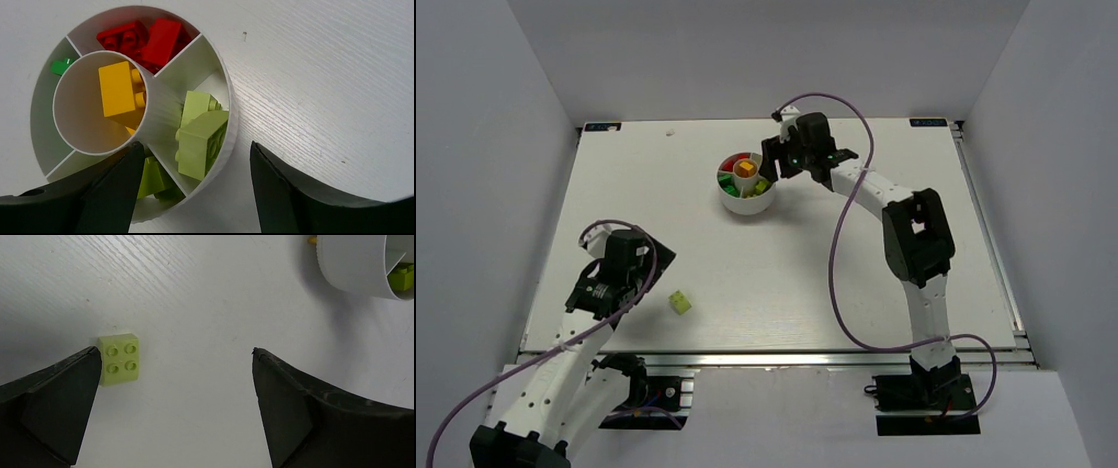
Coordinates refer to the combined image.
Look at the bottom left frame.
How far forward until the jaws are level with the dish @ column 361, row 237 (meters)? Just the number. 0.168
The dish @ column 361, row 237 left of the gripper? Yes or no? no
